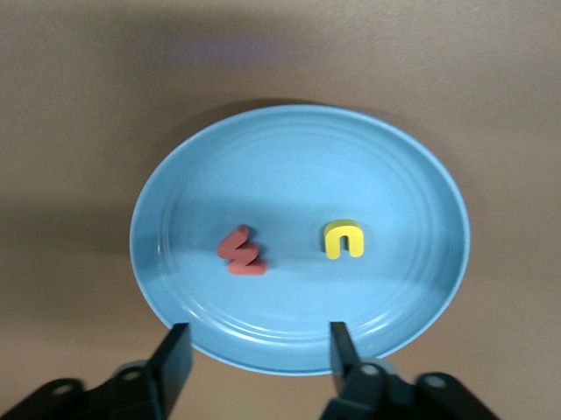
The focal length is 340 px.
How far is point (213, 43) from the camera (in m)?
0.164
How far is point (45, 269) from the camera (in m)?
0.238
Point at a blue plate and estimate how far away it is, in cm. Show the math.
Pixel: (404, 175)
Endpoints: (130, 240), (469, 240)
Span in pixels = 469 − 130 = 339 px
Actual span ≈ 19.1 cm
Depth = focal length × actual span / span in pixels = 340 × 19.1 / 339 = 19.2 cm
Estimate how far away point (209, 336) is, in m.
0.243
